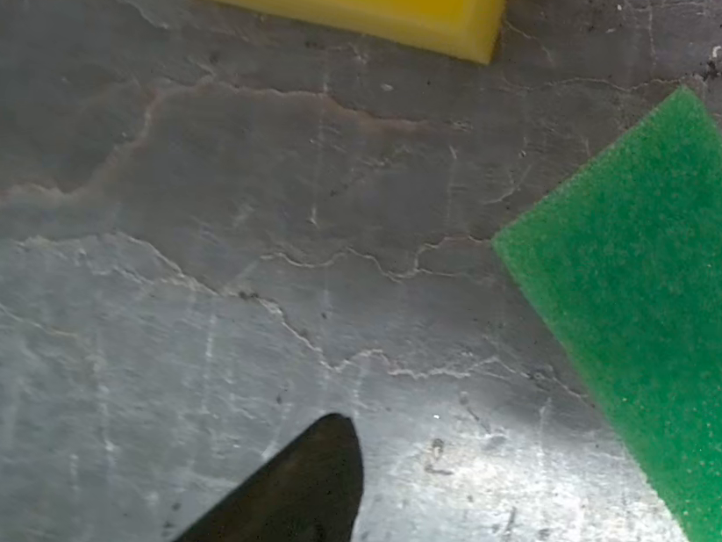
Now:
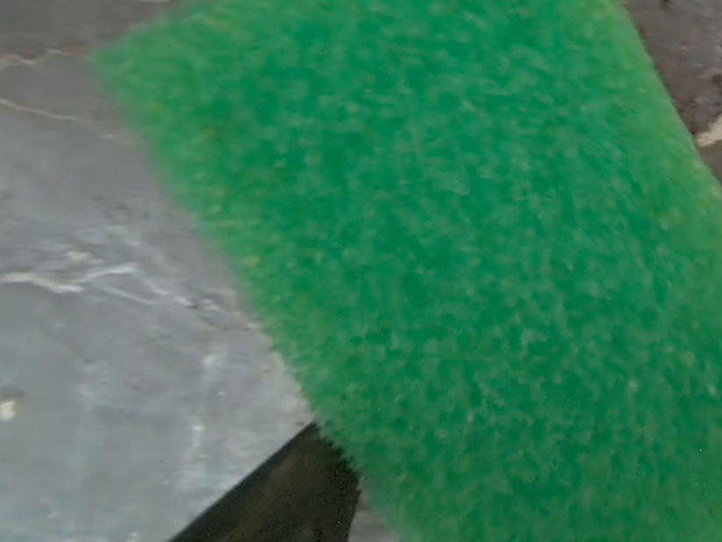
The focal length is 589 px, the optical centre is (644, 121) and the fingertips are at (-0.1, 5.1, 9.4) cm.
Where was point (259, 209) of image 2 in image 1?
[577, 313]
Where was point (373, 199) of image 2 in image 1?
[634, 301]
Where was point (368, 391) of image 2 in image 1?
[640, 413]
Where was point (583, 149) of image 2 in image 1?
out of view
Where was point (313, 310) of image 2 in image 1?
[608, 367]
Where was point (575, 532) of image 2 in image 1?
out of view
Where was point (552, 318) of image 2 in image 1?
out of view
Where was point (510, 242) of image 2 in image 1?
[709, 320]
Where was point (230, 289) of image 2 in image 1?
[549, 365]
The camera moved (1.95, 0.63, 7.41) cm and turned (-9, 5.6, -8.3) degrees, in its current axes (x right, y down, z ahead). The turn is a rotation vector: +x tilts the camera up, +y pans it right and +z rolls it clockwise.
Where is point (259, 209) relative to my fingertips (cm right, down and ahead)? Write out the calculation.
Match in image 1: (577, 313)
Lens distortion: small
Corrected for the turn = (577, 313) rotated by (9, -5.6, 8.3) degrees = (501, 202)
Disparity in x = 501 − 259 = 242 px
Pixels from centre = 501 − 644 = -143 px
Depth = (focal length × move right − pixels from centre × move ahead) / disparity = (589 × 1.95 − (-143) × 7.41) / 242 = (1148.55 − (-1059.63)) / 242 = 2208.18 / 242 = 9.1 cm
Right of the camera = (x − centre x) × depth / focal length = (259 − 644) × 9.1 / 589 = -5.9 cm
Down from the camera = (y − centre y) × depth / focal length = (209 − 121) × 9.1 / 589 = 1.4 cm
Offset = (right, down, depth) − fingertips = (-5.9, 1.4, 9.1) − (-0.1, 5.1, 9.4) = (-5.8, -3.7, -0.3) cm
Would the fingertips close on that exact spot? no
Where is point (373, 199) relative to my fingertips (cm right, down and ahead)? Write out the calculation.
Match in image 1: (634, 301)
Lens distortion: small
Corrected for the turn = (634, 301) rotated by (9, -5.6, 8.3) degrees = (559, 198)
Disparity in x = 559 − 373 = 186 px
Pixels from centre = 559 − 644 = -85 px
Depth = (focal length × move right − pixels from centre × move ahead) / disparity = (589 × 1.95 − (-85) × 7.41) / 186 = (1148.55 − (-629.85)) / 186 = 1778.4 / 186 = 9.6 cm
Right of the camera = (x − centre x) × depth / focal length = (373 − 644) × 9.6 / 589 = -4.4 cm
Down from the camera = (y − centre y) × depth / focal length = (199 − 121) × 9.6 / 589 = 1.3 cm
Offset = (right, down, depth) − fingertips = (-4.4, 1.3, 9.6) − (-0.1, 5.1, 9.4) = (-4.3, -3.8, 0.2) cm
Would the fingertips close on that exact spot? no
